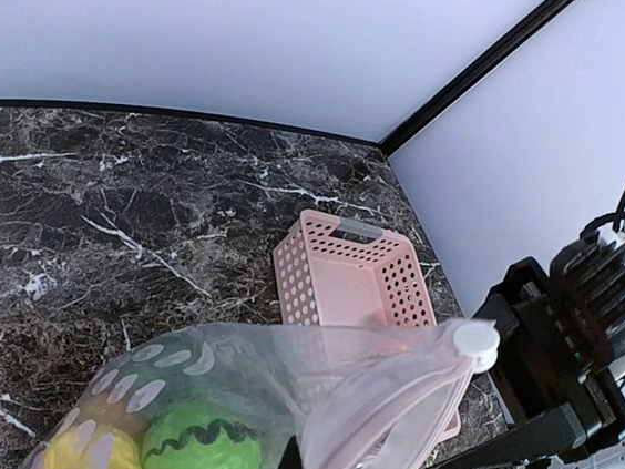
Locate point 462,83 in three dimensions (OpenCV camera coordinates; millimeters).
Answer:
(330, -331, 748)

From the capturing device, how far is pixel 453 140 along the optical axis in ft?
2.641

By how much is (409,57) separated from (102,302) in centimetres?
63.9

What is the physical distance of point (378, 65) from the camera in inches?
25.21

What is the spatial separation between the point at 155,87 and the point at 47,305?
1.122 feet

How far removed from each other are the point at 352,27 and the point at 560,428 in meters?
0.581

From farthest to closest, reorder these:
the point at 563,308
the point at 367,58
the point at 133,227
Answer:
the point at 367,58 > the point at 133,227 > the point at 563,308

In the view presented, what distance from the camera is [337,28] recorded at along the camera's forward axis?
0.526 metres

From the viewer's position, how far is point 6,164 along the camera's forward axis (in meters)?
0.322

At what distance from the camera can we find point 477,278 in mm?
774

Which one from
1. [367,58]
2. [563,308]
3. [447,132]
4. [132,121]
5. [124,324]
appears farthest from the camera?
[447,132]

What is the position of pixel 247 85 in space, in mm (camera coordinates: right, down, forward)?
(-102, -237, 570)

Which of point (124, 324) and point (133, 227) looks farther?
point (133, 227)

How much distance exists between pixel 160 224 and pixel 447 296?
0.555 meters

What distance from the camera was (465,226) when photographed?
2.595 feet

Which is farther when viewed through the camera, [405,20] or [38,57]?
[405,20]

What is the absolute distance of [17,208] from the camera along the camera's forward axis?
0.312 meters

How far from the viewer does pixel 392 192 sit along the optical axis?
0.787 m

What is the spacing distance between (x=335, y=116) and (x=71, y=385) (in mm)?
647

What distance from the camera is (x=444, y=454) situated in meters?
0.500

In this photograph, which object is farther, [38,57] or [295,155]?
[295,155]

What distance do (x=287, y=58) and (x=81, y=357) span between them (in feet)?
1.626

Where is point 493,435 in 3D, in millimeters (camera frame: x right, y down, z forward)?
(347, 376, 596)
